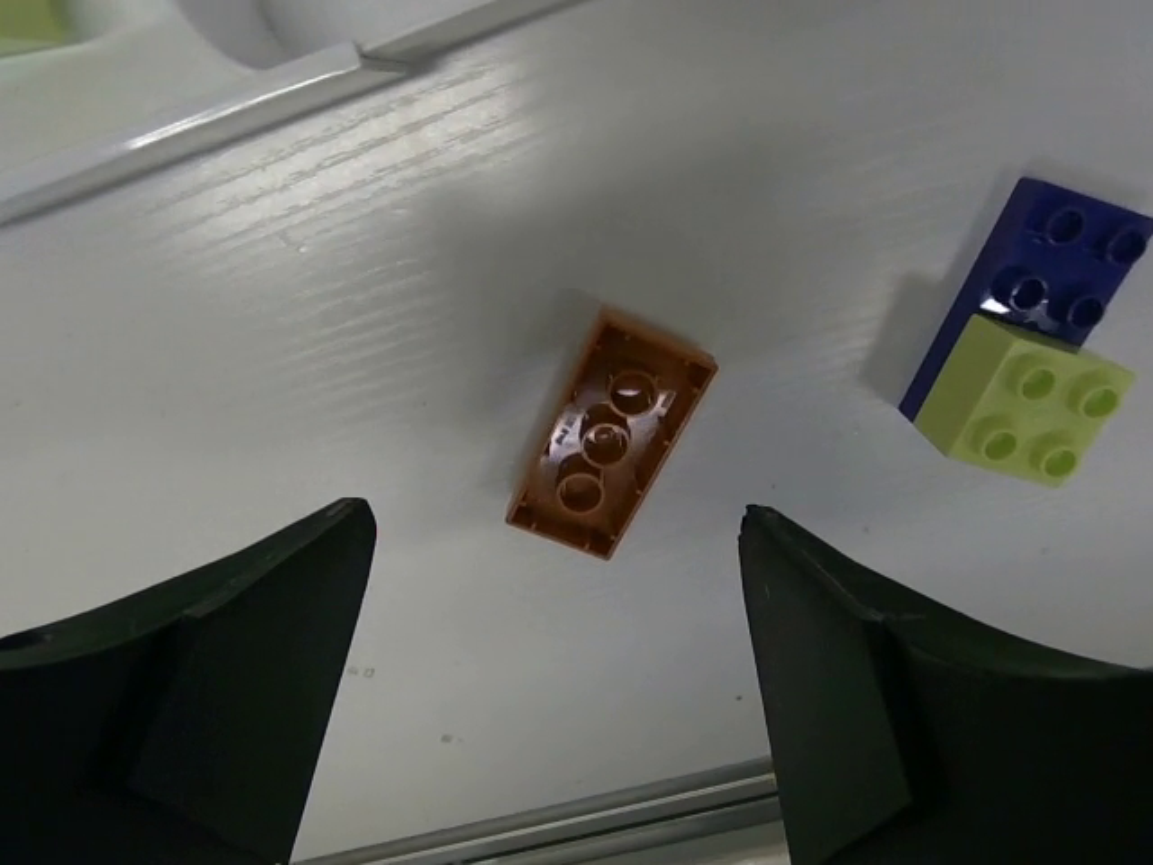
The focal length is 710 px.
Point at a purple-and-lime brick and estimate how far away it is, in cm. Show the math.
Location: (1027, 336)
Opposite edges: (977, 465), (1115, 203)
Size in the image = sqrt((1115 - 977)^2 + (465 - 203)^2) = 296 px
Actual size ≈ 6.7 cm
Distance = focal length * actual size / size in the image = 710 * 6.7 / 296 = 16.1 cm
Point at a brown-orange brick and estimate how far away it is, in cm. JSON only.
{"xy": [613, 435], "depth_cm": 18.7}
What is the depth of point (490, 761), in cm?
25.3
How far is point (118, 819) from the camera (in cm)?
7.2
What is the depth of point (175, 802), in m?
0.079
